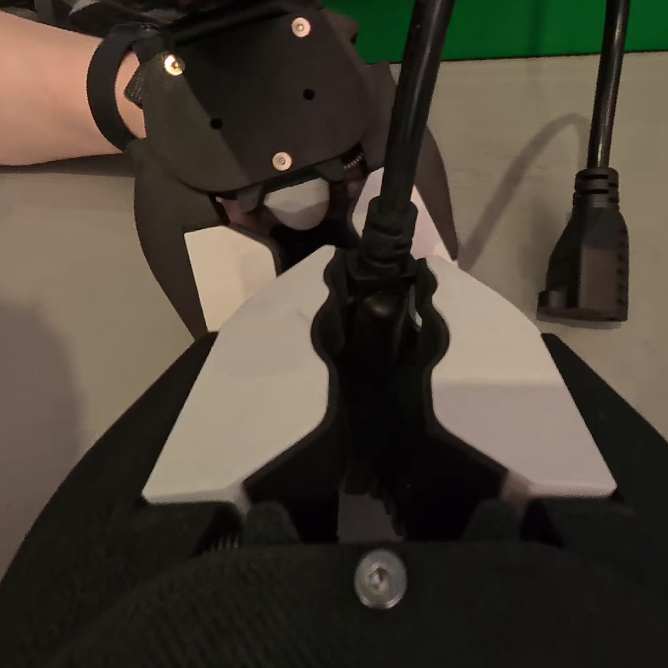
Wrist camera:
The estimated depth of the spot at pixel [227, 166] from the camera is 13.8 cm.
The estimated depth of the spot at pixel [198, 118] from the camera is 13.5 cm.
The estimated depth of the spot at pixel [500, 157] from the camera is 23.2 cm.
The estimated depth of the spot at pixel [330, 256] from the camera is 12.0 cm.
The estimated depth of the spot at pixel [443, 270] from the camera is 11.1 cm.
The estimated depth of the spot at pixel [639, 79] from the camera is 23.5 cm.
